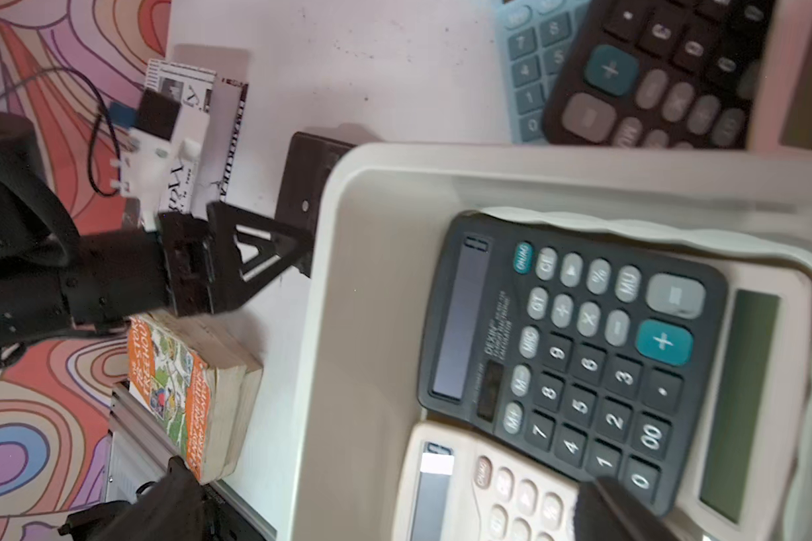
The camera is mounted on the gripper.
- the black calculator at (573, 326) lateral offset (cm): 9.5 to the right
- the black calculator at (573, 326) distance along gripper axis (cm): 13.7
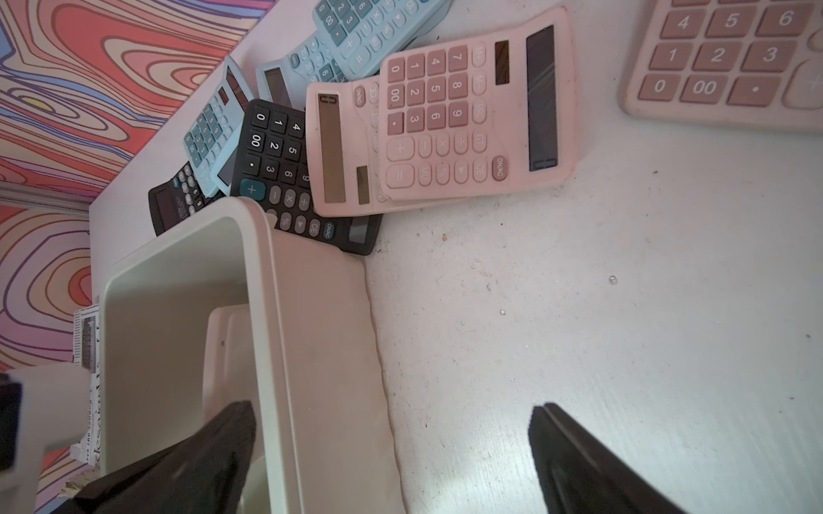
- the pink calculator at (478, 99) lateral offset (cm): 6.1 to the right
- the pink calculator at (478, 99) distance along gripper axis (cm): 19.0
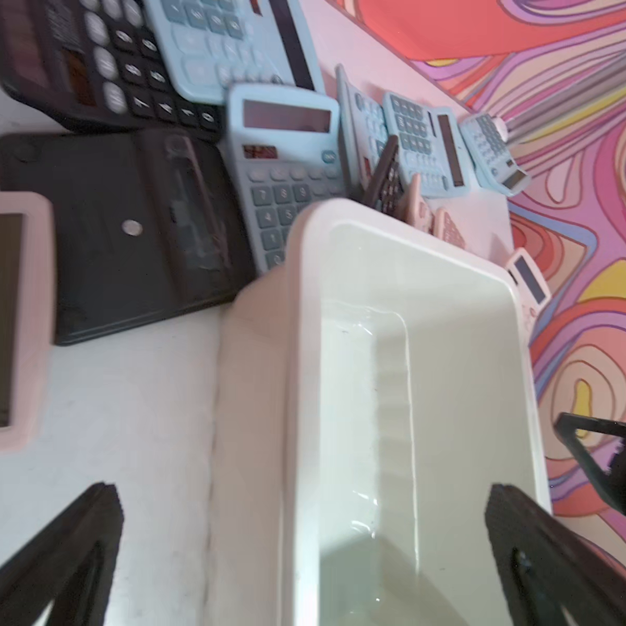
- the black calculator at (74, 53) lateral offset (cm): 15.2 to the left
- the black calculator at (74, 53) distance along gripper axis (cm): 19.5
